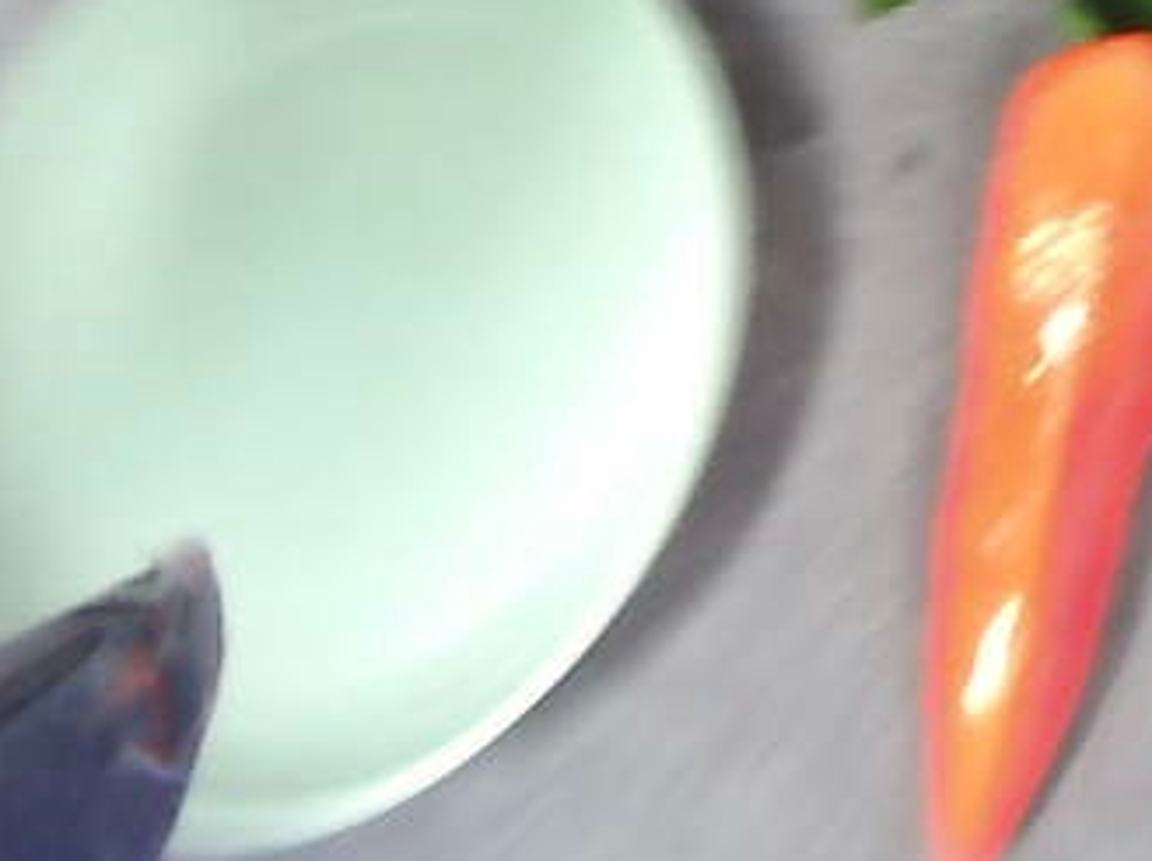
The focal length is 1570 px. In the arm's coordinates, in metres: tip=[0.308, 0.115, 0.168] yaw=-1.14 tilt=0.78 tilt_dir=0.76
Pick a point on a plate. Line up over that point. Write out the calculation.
Plate: at (313, 330)
Going straight down, the gripper lands at: (1030, 733)
Offset right in the image ≈ -0.154 m
Offset up in the image ≈ 0.088 m
Image right, in the arm's axes = (cos(yaw), sin(yaw)) = (cos(-1.14), sin(-1.14)) = (0.418, -0.909)
Image up, in the arm's axes = (-sin(yaw), cos(yaw)) = (0.909, 0.418)
Move = offset right × image right + offset up × image up = -0.154 × (0.418, -0.909) + 0.088 × (0.909, 0.418) = (0.016, 0.177) m
Target = tip + move = (0.308, 0.115) + (0.016, 0.177) = (0.324, 0.292) m
Length of the move = √(0.016² + 0.177²) = 0.178 m
Lined up to begin with (within 0.02 m)? 0.178 ≥ 0.02, so no
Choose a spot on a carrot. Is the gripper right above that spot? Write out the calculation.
Carrot: at (1073, 372)
Going straight down, the gripper lands at: (1030, 733)
Offset right in the image ≈ 0.012 m
Offset up in the image ≈ 0.055 m
Image right, in the arm's axes = (cos(yaw), sin(yaw)) = (cos(-1.14), sin(-1.14)) = (0.418, -0.909)
Image up, in the arm's axes = (-sin(yaw), cos(yaw)) = (0.909, 0.418)
Move = offset right × image right + offset up × image up = 0.012 × (0.418, -0.909) + 0.055 × (0.909, 0.418) = (0.055, 0.012) m
Target = tip + move = (0.308, 0.115) + (0.055, 0.012) = (0.363, 0.127) m
Length of the move = √(0.055² + 0.012²) = 0.056 m
Lined up (within 0.02 m)? 0.056 ≥ 0.02, so no
